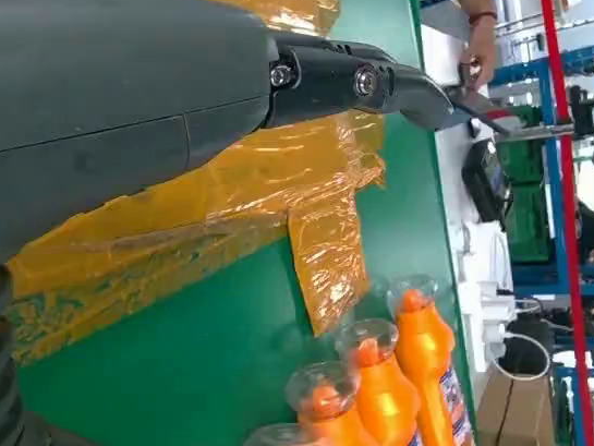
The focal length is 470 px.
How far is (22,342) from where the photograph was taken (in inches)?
9.47

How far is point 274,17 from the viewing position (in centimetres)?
42.3

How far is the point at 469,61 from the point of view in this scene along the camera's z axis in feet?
3.153

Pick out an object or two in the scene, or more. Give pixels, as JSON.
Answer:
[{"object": "sheet", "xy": [295, 176]}]

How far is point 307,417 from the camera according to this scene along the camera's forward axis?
38.5cm

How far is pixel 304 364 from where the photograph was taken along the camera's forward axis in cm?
44.1

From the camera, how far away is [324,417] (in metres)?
0.380

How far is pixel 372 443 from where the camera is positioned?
41.5cm
